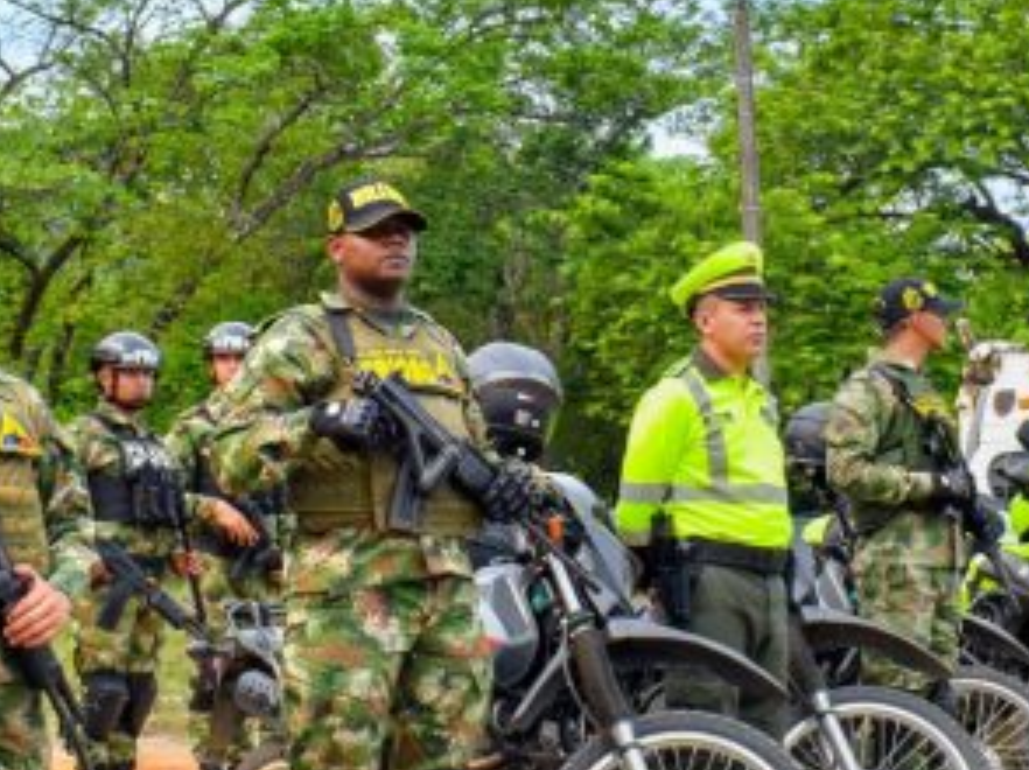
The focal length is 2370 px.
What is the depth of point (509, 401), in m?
6.703
